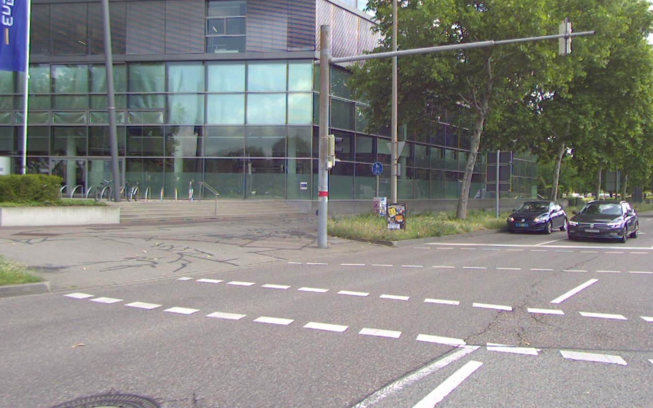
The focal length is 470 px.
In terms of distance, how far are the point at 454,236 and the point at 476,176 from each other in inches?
316

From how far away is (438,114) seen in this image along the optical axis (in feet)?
84.1

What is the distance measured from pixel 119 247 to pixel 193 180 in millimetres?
31758

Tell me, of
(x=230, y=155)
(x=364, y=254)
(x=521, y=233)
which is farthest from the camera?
(x=230, y=155)

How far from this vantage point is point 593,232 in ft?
65.6

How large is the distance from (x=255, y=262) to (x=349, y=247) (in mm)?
3857

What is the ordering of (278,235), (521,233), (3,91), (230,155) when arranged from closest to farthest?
(278,235) < (521,233) < (3,91) < (230,155)

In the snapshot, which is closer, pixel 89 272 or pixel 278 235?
pixel 89 272

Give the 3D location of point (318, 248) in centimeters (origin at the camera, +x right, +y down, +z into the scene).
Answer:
(-23, 118, 1298)

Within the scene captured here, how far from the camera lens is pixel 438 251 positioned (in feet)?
43.7

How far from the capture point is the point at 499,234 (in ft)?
60.5

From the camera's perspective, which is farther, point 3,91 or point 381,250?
point 3,91

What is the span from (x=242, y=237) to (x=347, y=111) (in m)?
30.2

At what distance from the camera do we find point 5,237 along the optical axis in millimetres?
10452

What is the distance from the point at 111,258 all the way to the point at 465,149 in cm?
5555

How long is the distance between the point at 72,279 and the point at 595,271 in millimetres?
10163

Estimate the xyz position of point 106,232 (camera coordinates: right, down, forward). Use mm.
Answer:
(-6968, 851, 14721)

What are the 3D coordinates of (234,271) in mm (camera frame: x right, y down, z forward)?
(-1883, 1325, 9625)

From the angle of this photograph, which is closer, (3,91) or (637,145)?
(3,91)

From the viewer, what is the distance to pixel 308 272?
9560 mm

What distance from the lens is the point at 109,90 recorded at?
1199 inches

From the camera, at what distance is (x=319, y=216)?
79.0 feet

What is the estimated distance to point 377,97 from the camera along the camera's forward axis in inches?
866
